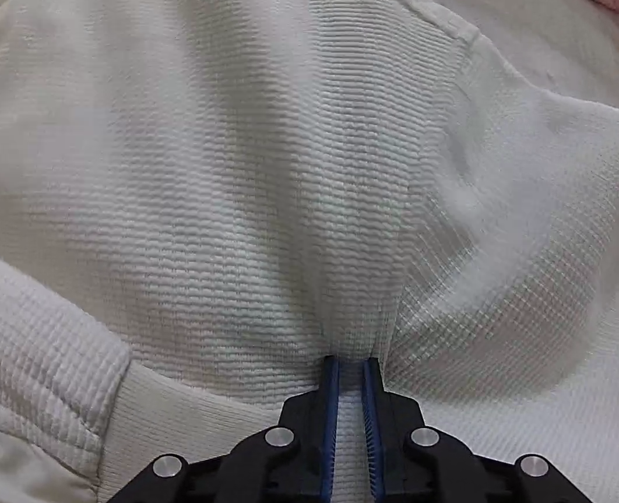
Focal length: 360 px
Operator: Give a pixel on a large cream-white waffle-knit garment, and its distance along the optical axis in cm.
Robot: (258, 165), 9.8 centimeters
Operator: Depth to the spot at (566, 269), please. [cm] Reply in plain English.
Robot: The camera is separated from the spot at (566, 269) by 10.1 centimeters.
